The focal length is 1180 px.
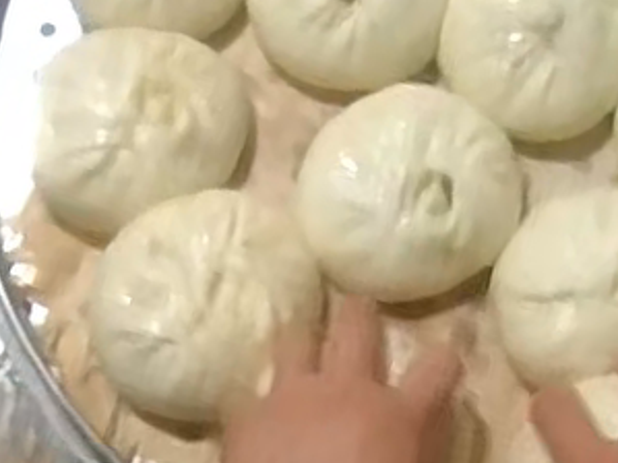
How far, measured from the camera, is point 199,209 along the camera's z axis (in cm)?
53.0

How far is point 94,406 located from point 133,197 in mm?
94

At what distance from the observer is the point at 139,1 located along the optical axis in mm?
569

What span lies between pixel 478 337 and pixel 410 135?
10.0 cm

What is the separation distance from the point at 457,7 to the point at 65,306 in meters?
0.232

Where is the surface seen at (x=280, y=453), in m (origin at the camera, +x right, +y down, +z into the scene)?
(-0.010, 0.079, 0.436)

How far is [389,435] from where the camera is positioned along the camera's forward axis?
44.5 centimetres

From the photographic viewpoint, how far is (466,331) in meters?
0.552

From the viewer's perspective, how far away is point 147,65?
0.553 metres

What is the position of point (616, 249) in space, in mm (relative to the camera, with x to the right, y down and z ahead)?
(135, 8, 510)

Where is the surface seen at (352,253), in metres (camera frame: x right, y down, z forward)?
(0.020, 0.009, 0.526)

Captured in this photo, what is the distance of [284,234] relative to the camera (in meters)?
0.539

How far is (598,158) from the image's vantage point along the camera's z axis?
57.0 centimetres

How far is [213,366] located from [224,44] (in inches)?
6.88

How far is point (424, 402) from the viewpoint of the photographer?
18.10 inches

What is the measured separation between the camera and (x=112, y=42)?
554mm

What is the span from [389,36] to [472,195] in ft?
0.297
